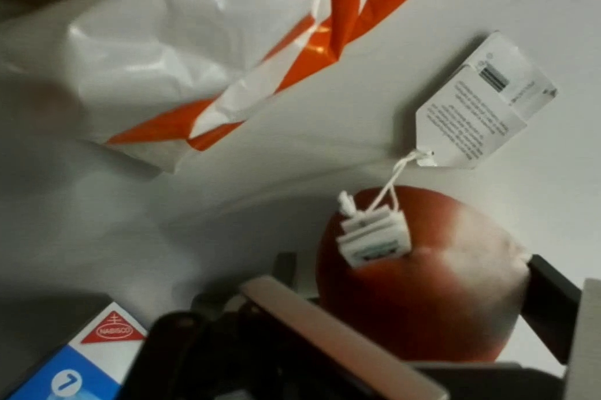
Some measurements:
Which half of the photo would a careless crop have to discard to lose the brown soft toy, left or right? Right.
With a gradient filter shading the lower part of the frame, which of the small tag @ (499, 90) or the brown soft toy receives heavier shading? The brown soft toy.
